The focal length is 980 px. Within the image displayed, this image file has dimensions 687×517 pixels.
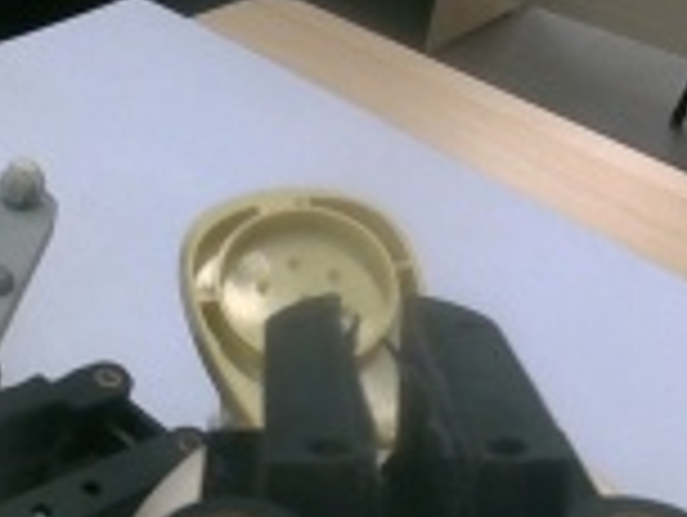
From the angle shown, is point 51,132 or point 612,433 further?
point 51,132

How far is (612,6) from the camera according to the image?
1.510 metres

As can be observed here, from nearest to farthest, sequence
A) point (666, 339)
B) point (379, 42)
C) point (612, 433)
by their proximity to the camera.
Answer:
point (612, 433), point (666, 339), point (379, 42)

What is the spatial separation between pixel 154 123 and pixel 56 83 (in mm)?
64

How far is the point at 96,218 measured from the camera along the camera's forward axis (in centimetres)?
37.9

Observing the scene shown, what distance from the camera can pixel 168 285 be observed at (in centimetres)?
34.7

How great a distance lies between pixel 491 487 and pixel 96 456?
124 millimetres

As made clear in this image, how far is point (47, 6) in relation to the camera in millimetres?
917

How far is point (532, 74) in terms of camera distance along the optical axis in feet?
6.313

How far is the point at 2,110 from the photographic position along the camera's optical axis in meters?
0.441

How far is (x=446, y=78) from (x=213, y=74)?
128 millimetres

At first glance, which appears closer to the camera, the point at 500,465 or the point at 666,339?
the point at 500,465

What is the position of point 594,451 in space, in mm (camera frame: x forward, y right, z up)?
(293, 75, -58)

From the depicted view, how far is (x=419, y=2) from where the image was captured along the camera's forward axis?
56.97 inches

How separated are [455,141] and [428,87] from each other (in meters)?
0.055

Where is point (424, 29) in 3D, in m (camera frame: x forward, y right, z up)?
(1.487, 0.118, 0.339)

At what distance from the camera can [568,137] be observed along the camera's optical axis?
484 millimetres

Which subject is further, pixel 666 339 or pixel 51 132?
pixel 51 132

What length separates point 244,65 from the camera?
1.583ft

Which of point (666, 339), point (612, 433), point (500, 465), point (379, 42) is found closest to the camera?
point (500, 465)

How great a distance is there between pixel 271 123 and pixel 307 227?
301mm

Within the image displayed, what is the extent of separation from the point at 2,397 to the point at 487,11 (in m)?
2.020

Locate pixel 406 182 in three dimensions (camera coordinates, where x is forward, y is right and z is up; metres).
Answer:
(0.406, 0.025, 0.031)
